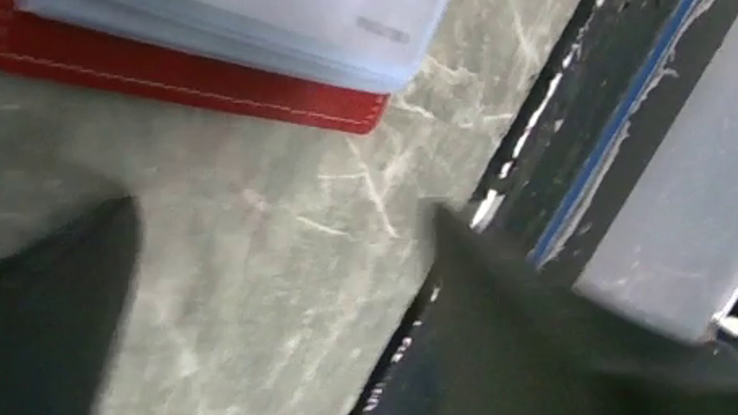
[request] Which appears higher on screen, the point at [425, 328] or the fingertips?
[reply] the fingertips
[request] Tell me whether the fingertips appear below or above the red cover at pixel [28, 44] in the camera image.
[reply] below
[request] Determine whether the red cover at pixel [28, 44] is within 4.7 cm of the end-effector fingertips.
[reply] no
